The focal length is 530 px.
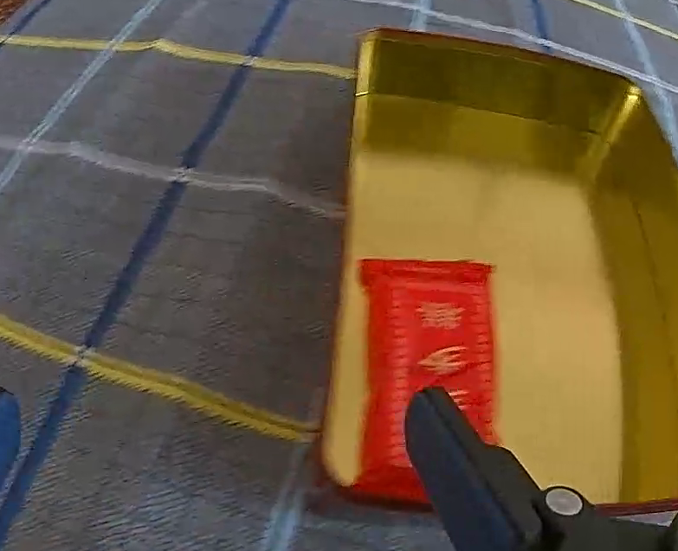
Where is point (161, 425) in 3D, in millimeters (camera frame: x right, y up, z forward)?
(-67, -59, 194)

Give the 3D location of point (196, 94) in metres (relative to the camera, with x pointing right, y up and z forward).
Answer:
(-0.083, 0.109, 0.300)

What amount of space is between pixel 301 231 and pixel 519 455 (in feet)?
0.463

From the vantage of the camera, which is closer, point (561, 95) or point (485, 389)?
point (485, 389)

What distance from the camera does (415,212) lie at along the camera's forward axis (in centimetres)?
26.3

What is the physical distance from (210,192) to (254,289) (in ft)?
0.200

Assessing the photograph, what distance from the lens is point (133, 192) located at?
255mm

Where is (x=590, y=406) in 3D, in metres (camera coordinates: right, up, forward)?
(0.115, -0.058, 0.216)

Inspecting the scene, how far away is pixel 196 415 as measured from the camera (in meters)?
0.197

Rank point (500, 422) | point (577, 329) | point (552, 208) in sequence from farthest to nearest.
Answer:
point (552, 208)
point (577, 329)
point (500, 422)

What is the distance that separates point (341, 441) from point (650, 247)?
0.660 ft

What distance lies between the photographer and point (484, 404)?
19.6 cm

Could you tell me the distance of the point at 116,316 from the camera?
0.216 metres

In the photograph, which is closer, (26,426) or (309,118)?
(26,426)

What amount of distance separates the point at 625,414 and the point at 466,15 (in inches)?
12.30

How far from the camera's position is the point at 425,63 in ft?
0.927

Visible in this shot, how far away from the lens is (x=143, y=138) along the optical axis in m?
0.277

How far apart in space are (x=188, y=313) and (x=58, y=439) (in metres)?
0.077

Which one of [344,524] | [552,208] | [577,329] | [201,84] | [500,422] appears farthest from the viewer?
[201,84]

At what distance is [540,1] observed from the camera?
41.4 centimetres

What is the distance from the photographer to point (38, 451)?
0.588 ft

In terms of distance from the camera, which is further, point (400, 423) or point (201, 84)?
point (201, 84)

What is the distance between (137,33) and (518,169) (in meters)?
0.275
